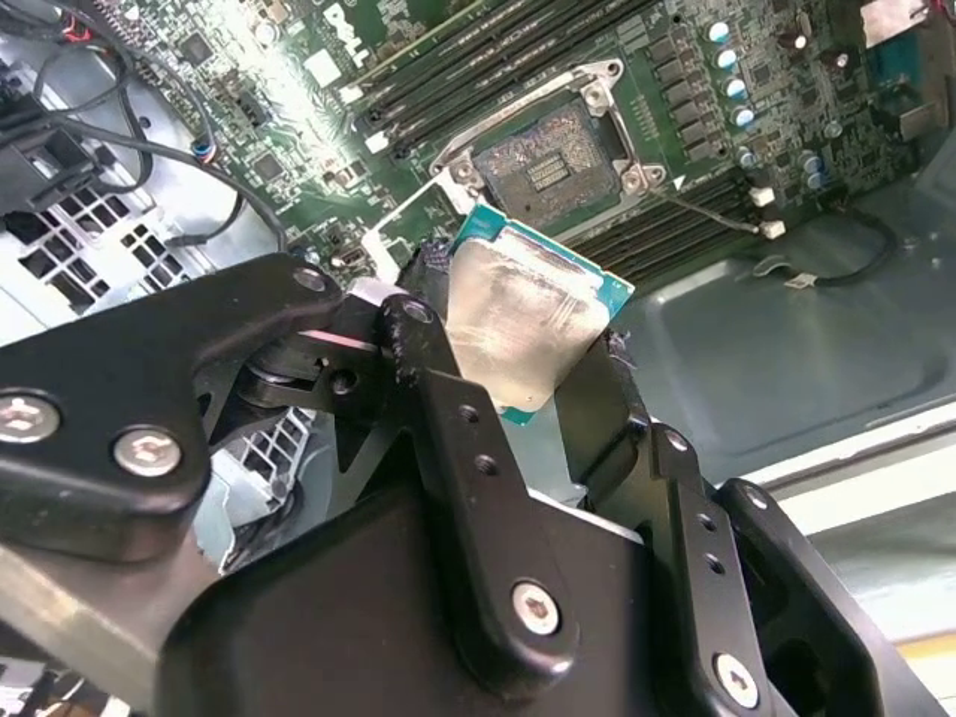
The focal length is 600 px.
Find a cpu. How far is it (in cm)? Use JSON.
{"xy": [516, 320], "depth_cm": 14.5}
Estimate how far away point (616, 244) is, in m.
0.316
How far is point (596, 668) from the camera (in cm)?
6.7
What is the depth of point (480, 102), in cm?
27.5
